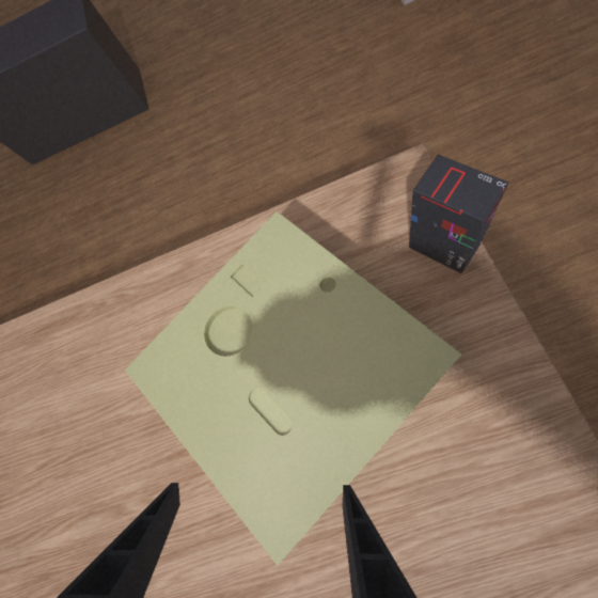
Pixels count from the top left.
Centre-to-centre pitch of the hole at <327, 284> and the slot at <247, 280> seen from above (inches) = 2.6
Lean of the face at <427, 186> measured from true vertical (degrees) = 90
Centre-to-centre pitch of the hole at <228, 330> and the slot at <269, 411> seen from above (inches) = 2.8
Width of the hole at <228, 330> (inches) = 1.6
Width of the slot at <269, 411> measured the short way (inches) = 0.5
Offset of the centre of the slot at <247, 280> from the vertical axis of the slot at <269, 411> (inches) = 4.1
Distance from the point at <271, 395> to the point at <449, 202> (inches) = 7.4
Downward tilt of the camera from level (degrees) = 67
